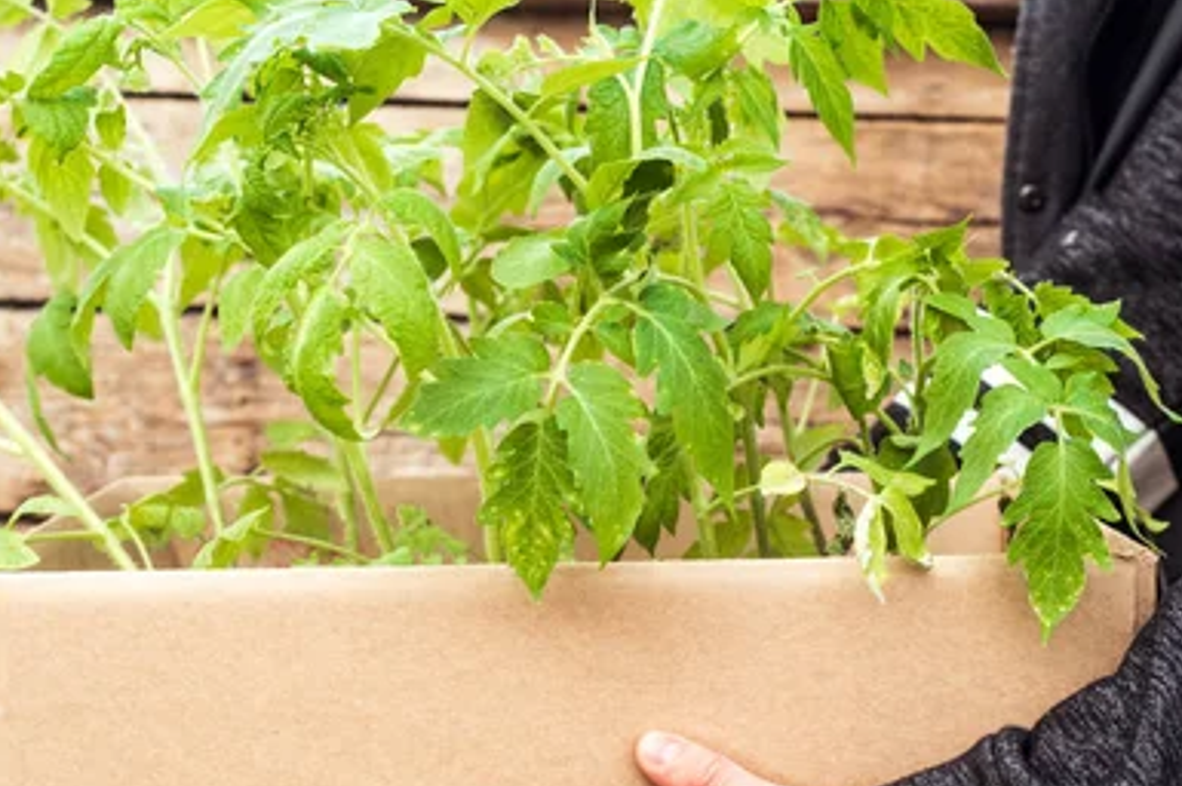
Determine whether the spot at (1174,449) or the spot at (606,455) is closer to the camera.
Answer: The spot at (606,455).
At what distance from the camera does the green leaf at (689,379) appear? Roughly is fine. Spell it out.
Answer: Eight hundred sixty-three millimetres.
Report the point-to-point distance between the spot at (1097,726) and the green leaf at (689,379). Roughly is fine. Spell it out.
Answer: One hundred ninety-seven millimetres.
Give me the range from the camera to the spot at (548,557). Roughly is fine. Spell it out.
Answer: Eight hundred fifty-eight millimetres.
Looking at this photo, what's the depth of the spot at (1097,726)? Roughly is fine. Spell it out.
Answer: Eight hundred eighty-nine millimetres.
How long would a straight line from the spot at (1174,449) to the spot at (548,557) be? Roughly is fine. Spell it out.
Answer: Five hundred forty-six millimetres.
